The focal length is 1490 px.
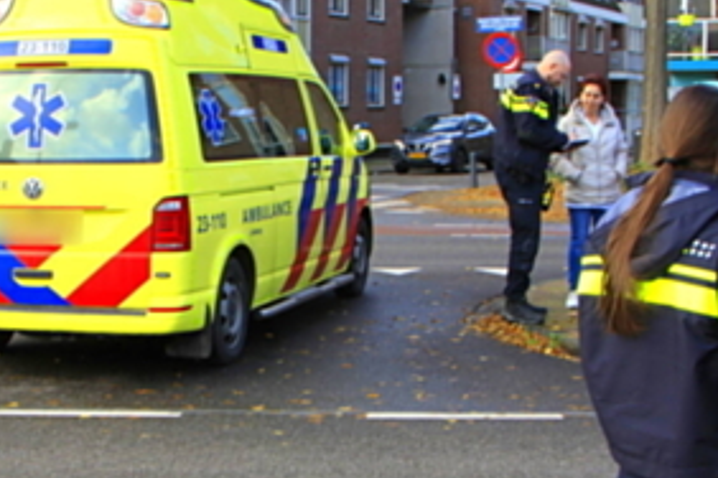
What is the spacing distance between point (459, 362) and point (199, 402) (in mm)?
2111

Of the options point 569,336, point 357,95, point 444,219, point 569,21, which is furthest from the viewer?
point 569,21

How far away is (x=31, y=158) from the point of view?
351 inches

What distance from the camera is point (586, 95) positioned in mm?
11254

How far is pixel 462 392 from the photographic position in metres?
9.10

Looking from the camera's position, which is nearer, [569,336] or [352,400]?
[352,400]

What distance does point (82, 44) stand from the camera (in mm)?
8995

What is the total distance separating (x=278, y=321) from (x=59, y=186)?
3.28 m

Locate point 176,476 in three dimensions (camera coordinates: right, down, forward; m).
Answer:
(-0.86, 1.12, 6.96)

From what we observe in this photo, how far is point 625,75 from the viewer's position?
79.7 m

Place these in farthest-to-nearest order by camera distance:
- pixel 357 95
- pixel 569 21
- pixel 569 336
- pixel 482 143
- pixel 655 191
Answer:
pixel 569 21
pixel 357 95
pixel 482 143
pixel 569 336
pixel 655 191

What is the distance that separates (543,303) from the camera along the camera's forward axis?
12.5 meters

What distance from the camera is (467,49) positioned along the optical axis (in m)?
61.3

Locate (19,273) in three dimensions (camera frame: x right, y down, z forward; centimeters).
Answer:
(-207, 21, 894)

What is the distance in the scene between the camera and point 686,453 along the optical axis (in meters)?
3.32

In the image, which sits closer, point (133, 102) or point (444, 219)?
point (133, 102)

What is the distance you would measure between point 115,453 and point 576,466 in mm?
2282

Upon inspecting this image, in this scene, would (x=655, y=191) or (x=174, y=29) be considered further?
(x=174, y=29)

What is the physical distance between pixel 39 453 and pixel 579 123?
5.51 metres

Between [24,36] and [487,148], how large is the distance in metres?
29.1

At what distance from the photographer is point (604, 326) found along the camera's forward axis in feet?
11.3

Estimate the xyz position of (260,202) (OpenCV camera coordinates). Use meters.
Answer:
(-0.66, -0.25, 10.03)

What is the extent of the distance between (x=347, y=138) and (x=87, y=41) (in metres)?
3.55
